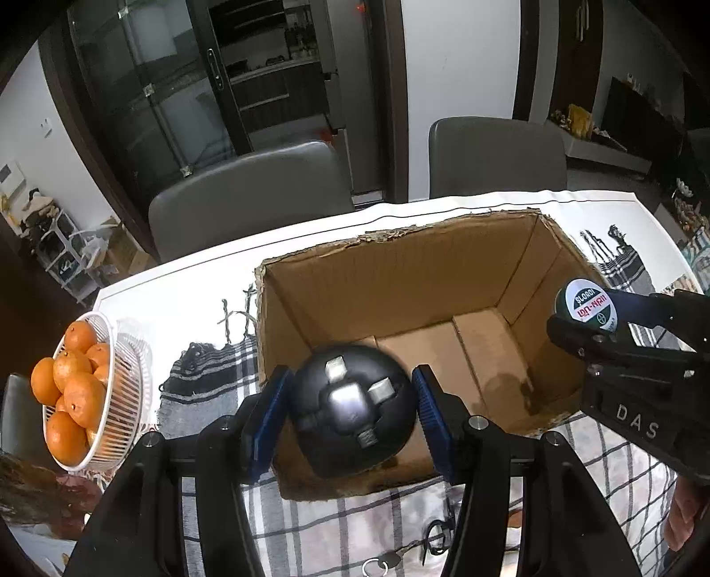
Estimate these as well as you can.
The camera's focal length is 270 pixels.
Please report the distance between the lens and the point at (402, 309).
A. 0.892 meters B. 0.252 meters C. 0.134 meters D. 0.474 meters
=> B
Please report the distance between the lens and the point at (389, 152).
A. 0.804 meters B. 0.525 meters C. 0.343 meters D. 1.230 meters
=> D
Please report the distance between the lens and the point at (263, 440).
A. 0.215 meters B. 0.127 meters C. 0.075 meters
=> C
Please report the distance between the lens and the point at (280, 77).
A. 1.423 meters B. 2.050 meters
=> B
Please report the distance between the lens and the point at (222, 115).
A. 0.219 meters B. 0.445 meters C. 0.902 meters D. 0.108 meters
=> C
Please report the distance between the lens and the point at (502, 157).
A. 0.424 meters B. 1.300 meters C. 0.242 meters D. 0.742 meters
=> A
